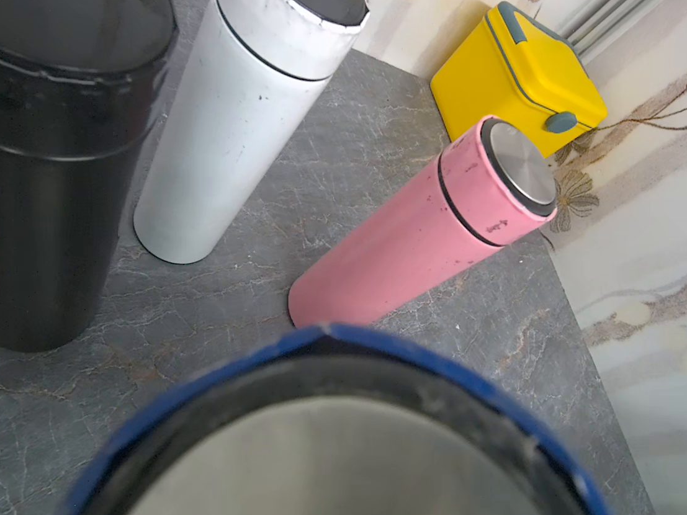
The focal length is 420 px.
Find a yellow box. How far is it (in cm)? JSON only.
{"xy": [515, 74], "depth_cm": 55.6}
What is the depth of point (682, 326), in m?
0.594
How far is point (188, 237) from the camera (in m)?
0.288
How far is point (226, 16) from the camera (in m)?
0.174
